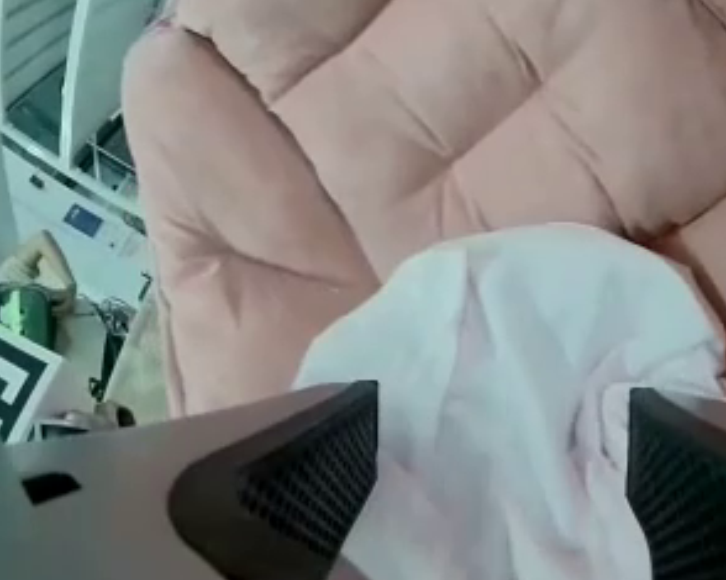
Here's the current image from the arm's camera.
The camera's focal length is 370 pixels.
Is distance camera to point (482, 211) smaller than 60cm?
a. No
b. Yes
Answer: b.
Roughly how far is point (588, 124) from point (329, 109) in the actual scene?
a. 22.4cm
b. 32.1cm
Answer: a.
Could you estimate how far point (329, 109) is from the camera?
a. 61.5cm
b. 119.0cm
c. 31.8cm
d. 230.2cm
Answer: c.
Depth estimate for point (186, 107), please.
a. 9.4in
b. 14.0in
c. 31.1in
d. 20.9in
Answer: b.
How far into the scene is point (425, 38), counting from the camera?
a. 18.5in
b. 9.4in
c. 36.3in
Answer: b.
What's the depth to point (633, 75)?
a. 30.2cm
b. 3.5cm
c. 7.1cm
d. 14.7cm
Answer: d.
